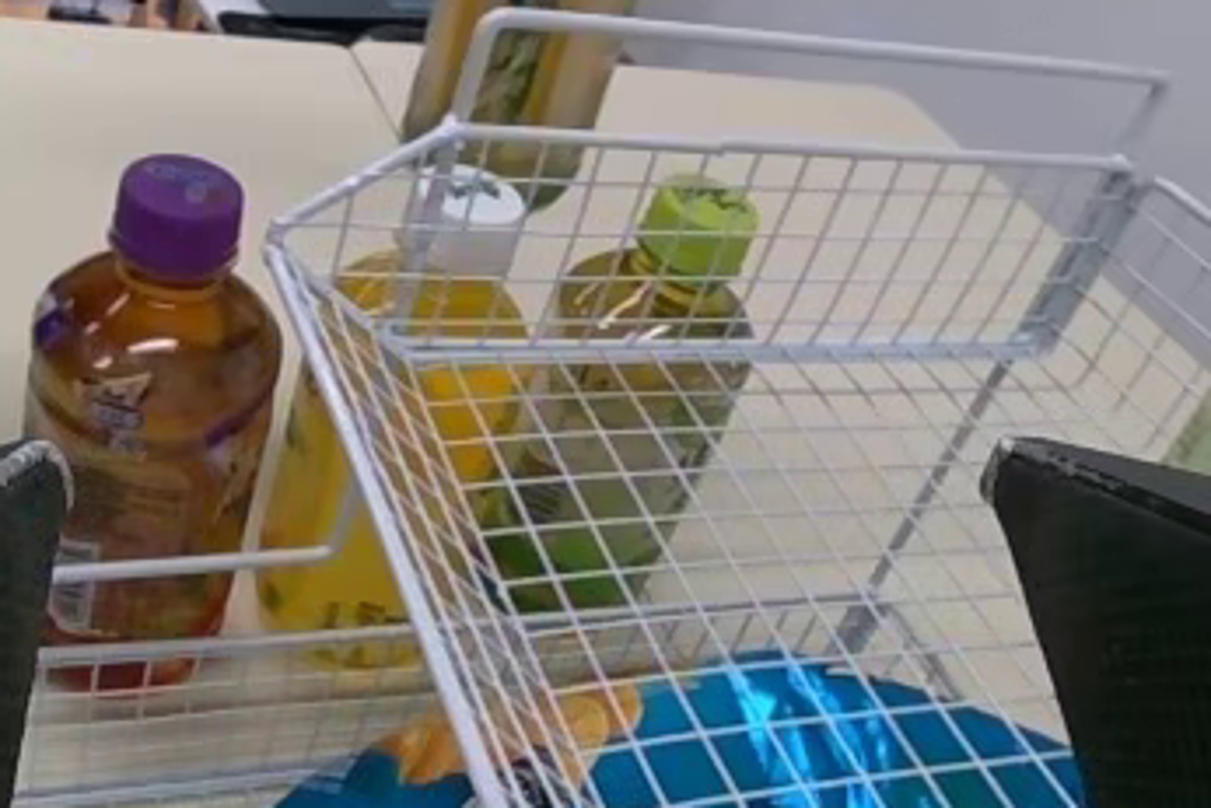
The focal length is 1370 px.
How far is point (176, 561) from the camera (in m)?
0.315
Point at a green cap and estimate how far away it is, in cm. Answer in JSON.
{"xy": [701, 225], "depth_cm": 35.4}
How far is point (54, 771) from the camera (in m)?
0.352
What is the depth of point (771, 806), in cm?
26.9
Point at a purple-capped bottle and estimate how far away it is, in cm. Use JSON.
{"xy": [152, 348], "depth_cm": 31.7}
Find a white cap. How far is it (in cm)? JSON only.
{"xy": [484, 218], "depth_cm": 32.2}
